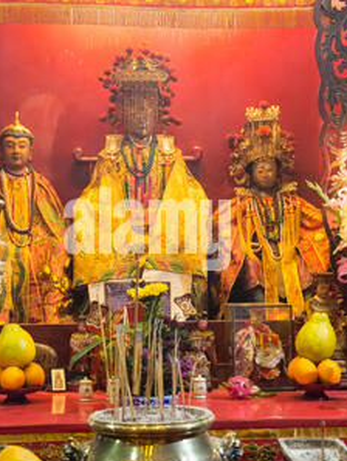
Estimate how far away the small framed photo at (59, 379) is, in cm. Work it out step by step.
Opposite edges: (58, 368), (58, 392)
Real size ≈ 10.7 cm
Apparent size = 392 - 368 = 24 px
Focal length ≈ 750 px
Depth = focal length × real size / apparent size = 750 × 10.7 / 24 = 334.4 cm
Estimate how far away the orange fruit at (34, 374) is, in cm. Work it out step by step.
Opposite edges: (34, 361), (34, 387)
Real size ≈ 10.2 cm
Apparent size = 387 - 361 = 26 px
Depth = focal length × real size / apparent size = 750 × 10.2 / 26 = 294.2 cm
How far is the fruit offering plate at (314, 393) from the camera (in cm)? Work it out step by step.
Opposite edges: (298, 389), (330, 389)
Real size ≈ 12.7 cm
Apparent size = 330 - 298 = 32 px
Depth = focal length × real size / apparent size = 750 × 12.7 / 32 = 297.7 cm
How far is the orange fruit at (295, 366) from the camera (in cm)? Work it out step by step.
Opposite edges: (298, 356), (292, 380)
Real size ≈ 10.1 cm
Apparent size = √((298 - 292)² + (380 - 356)²) = 25 px
Depth = focal length × real size / apparent size = 750 × 10.1 / 25 = 303.0 cm
